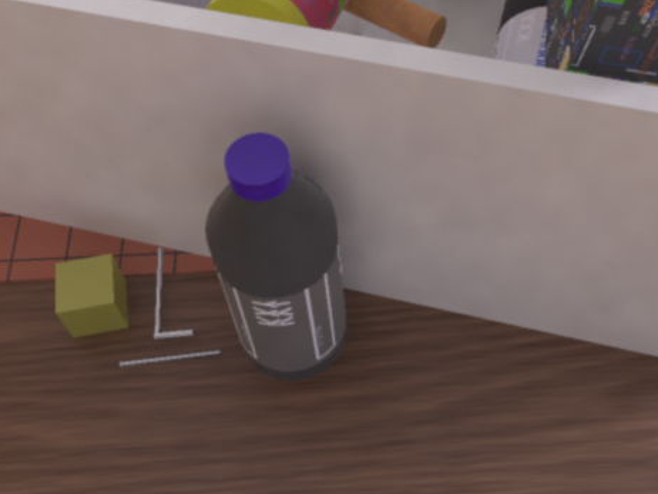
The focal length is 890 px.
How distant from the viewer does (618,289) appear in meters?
0.491

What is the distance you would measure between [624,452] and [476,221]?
0.168 meters

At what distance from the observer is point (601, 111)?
1.227ft

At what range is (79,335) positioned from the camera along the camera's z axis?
573mm

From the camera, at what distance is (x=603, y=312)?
51.7 centimetres

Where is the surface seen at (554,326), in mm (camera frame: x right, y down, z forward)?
(139, 49, 548)

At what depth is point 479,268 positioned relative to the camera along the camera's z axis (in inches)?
20.18

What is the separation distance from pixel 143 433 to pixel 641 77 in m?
0.345

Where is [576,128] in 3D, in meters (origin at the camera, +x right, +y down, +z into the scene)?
(0.109, -0.052, 0.388)

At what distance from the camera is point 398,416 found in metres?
0.535

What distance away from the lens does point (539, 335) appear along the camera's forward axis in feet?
1.823

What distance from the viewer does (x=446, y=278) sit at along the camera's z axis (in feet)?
1.749

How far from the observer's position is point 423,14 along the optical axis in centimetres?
61.1

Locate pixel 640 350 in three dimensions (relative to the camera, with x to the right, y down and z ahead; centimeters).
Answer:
(19.1, 6.4, 54.4)

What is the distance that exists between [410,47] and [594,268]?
0.561 ft
